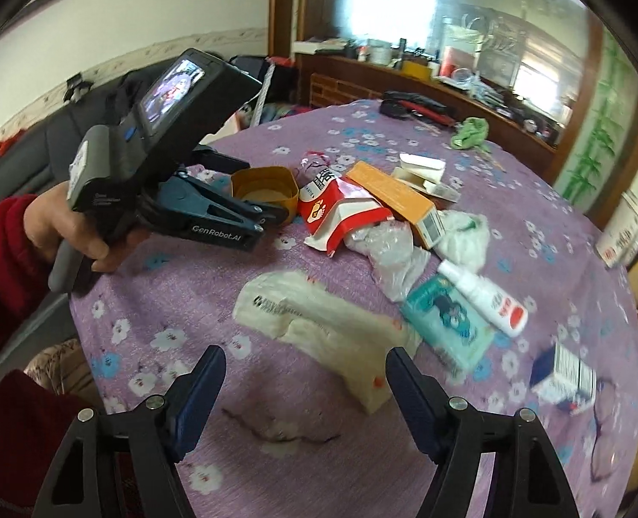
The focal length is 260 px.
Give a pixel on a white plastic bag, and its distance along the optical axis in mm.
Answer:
(310, 317), 159 mm

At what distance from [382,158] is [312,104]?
1036 millimetres

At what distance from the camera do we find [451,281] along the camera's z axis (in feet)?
0.69

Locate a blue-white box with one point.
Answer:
[566,373]

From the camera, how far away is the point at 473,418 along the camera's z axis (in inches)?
2.35

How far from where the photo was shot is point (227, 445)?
12.0cm

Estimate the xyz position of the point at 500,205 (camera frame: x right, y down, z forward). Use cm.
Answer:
(29.5, -9.3, 34.7)

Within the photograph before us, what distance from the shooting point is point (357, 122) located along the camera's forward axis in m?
0.48

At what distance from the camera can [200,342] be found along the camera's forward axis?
16.5 cm

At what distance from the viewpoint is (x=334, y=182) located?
0.752 feet

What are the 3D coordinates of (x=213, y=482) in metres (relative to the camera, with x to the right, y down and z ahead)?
(-0.060, 0.129, 0.100)

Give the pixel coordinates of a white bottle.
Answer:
(485, 301)

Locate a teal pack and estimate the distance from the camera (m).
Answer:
(445, 325), 0.170 m

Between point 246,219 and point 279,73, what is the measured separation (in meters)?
1.24

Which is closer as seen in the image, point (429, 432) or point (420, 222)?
point (429, 432)

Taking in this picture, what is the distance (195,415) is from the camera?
68mm

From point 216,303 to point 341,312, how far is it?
9.8 cm

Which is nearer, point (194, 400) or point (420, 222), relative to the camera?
point (194, 400)

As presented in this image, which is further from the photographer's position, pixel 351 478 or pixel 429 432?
pixel 351 478

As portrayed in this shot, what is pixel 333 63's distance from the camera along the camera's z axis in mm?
928

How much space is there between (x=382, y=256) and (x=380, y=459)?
0.14 meters
